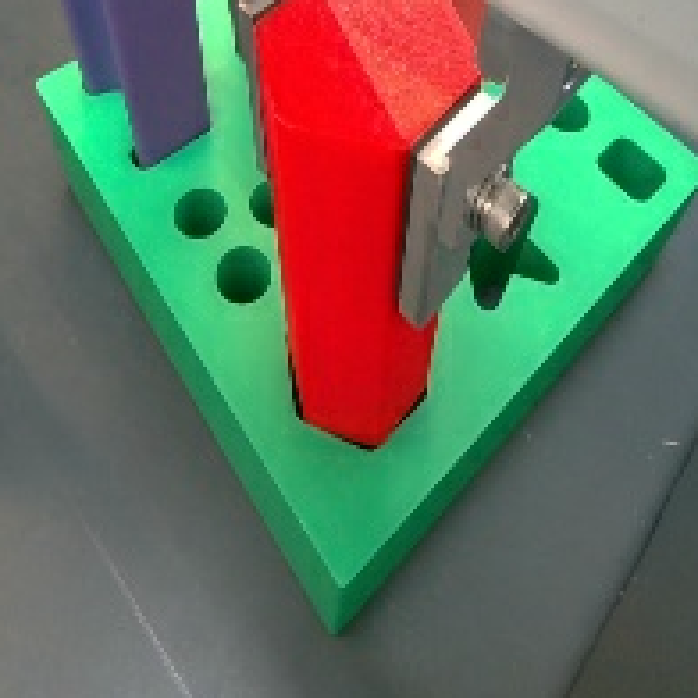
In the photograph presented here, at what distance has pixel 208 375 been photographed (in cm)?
19.9

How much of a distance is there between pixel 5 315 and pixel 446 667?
23.0 cm

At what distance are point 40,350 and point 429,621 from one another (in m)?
0.193

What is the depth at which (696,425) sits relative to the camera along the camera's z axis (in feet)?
0.858

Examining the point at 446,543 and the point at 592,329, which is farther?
the point at 592,329

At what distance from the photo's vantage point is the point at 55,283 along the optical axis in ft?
0.878

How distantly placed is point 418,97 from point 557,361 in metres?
0.143

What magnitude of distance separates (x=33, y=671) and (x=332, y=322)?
0.149 meters

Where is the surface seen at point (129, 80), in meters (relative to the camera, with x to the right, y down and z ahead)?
(-0.085, -0.079, 0.209)

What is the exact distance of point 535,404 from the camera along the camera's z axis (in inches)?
10.12

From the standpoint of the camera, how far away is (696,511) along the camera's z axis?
0.738 ft

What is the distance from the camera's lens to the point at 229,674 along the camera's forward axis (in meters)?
0.203

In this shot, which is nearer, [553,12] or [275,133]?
[553,12]

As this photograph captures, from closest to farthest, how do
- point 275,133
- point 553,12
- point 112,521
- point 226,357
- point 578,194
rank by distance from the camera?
point 553,12, point 275,133, point 226,357, point 112,521, point 578,194

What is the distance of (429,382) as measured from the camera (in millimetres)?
201

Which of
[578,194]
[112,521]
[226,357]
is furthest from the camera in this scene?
[578,194]

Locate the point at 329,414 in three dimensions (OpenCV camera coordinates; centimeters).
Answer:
(-0.7, 1.6, 18.4)

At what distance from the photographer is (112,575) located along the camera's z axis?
21.3 centimetres

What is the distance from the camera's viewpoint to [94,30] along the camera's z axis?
0.770 ft

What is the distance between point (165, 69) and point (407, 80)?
0.138 metres

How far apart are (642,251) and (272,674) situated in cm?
20.0

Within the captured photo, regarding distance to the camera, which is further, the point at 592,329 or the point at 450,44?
the point at 592,329

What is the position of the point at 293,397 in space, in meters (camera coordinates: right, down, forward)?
(-0.019, 0.012, 0.194)
